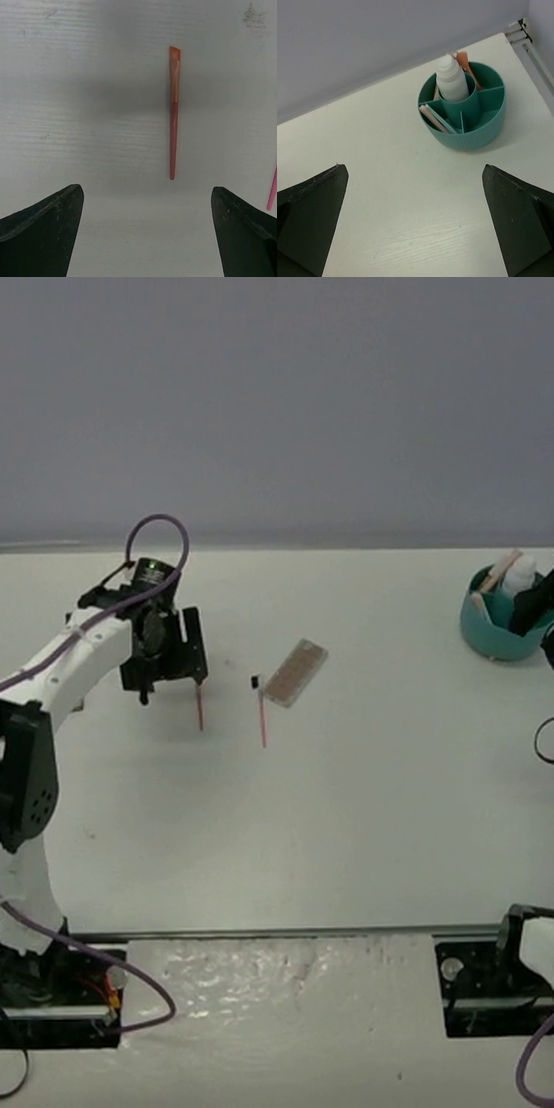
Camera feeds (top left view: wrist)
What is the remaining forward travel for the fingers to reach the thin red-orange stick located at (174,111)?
about 7.8cm

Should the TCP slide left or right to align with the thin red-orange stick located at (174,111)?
right

